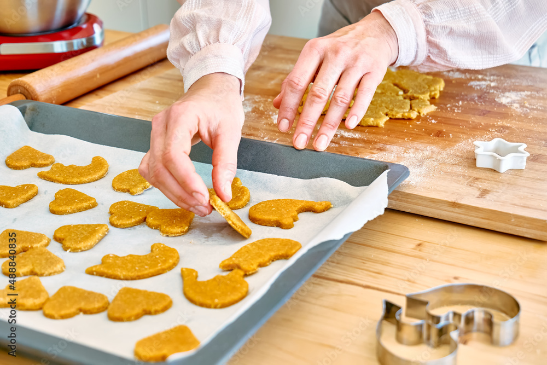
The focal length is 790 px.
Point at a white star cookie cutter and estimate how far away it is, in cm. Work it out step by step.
Position in the image: (500, 155)
Edges: (475, 152), (529, 155)
Apparent size = sqrt((529 - 475)^2 + (155 - 152)^2) = 54 px
Real size ≈ 6.0 cm
Depth = focal length * real size / apparent size = 790 * 6.0 / 54 = 87.8 cm
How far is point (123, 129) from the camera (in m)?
0.942
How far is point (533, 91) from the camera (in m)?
1.106
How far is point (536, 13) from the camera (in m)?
0.980
